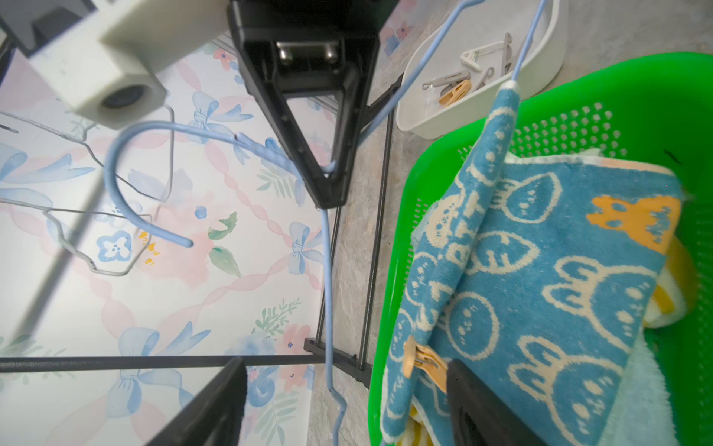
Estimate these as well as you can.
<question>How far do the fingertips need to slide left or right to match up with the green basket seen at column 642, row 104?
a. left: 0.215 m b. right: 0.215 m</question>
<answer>b</answer>
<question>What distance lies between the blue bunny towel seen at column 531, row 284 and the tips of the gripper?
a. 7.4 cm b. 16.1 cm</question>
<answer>b</answer>
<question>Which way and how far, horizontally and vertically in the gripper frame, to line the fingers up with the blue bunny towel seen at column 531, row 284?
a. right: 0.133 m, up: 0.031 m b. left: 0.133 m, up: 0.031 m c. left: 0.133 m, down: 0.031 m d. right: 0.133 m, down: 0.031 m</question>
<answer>d</answer>
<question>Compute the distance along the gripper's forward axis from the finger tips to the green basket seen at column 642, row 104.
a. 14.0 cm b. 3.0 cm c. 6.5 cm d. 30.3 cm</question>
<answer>a</answer>
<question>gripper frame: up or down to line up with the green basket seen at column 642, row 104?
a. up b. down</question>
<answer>a</answer>
